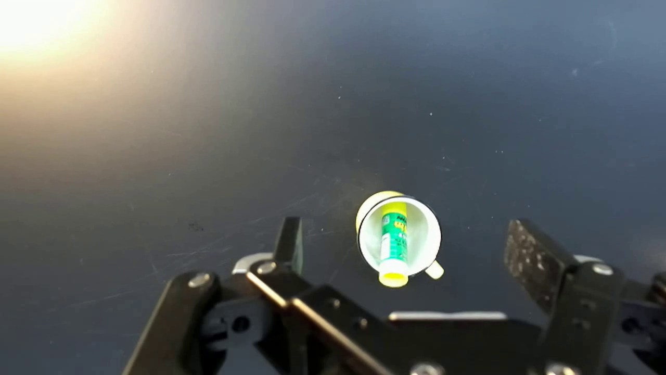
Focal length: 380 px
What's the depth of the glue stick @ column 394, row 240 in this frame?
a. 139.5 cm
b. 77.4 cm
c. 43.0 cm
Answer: c
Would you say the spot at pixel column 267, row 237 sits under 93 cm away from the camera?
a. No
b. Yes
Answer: b
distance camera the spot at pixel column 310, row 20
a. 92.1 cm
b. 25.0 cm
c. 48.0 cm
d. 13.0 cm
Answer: c
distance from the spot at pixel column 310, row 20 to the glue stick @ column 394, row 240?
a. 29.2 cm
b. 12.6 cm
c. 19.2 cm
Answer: a
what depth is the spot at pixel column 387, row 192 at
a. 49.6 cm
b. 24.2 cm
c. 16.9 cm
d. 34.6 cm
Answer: a
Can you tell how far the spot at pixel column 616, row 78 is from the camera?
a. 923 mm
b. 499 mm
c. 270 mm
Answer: b
